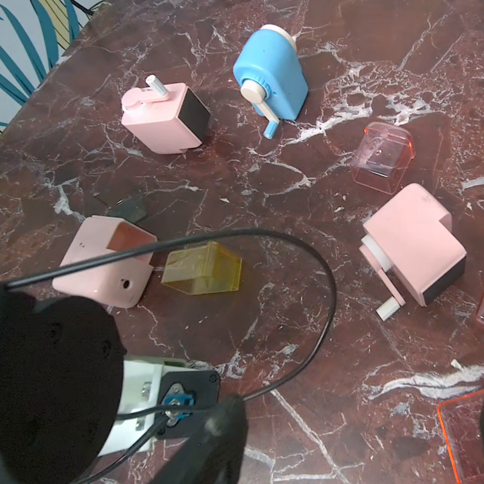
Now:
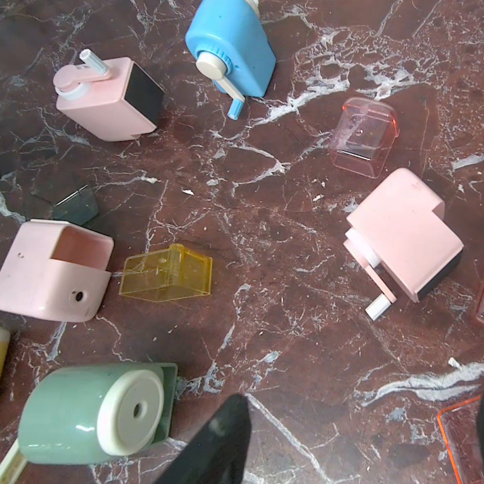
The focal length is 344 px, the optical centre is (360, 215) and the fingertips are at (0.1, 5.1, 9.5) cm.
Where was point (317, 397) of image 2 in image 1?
[328, 388]
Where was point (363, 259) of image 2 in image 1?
[376, 264]
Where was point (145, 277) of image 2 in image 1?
[182, 273]
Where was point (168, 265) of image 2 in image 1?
[204, 262]
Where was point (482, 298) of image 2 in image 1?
[482, 304]
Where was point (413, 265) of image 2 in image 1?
[419, 269]
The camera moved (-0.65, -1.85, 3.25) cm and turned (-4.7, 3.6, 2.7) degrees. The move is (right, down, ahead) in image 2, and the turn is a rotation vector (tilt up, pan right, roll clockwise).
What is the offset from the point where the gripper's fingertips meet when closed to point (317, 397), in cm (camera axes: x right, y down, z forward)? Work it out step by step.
Same point in image 1: (328, 388)
Lens distortion: small
Without the rotation = (328, 388) rotated by (4.7, -3.6, -2.7) degrees = (315, 357)
Parallax in y = 357 - 397 = -40 px
Pixels from centre = 357 - 215 = 142 px
Depth = (focal length * move down - pixels from centre * move ahead) / parallax = (344 * (-1.85) - 142 * 3.25) / (-40) = (-636.4 - 461.5) / (-40) = -1097.9 / (-40) = 27.4 cm
Right of the camera ≈ -3.5 cm
Down from the camera ≈ 13.6 cm
Offset = (right, down, depth) - fingertips = (-3.5, 13.6, 27.4) - (0.1, 5.1, 9.5) = (-3.6, 8.5, 17.9) cm
If I closed now, would that point be between the fingertips? no
